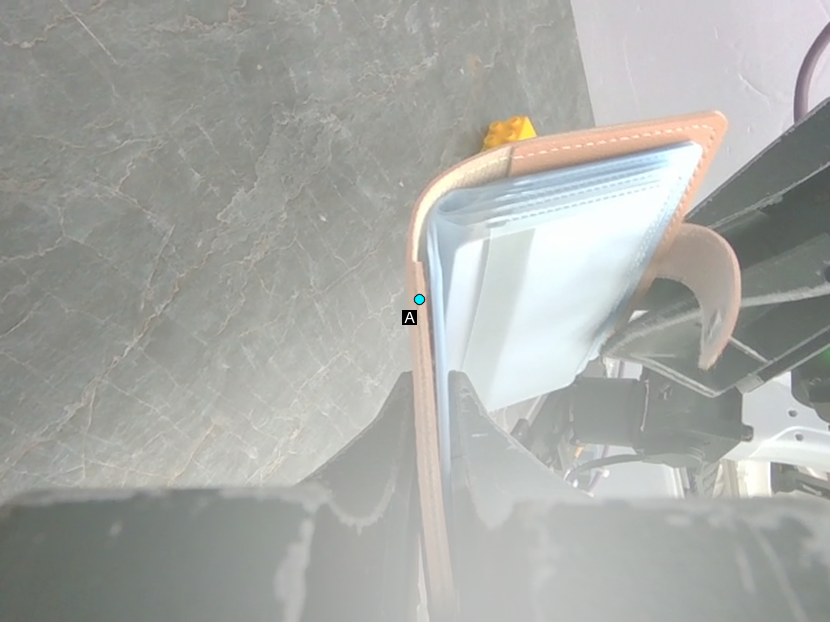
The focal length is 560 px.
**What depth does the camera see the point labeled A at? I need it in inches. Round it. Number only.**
4

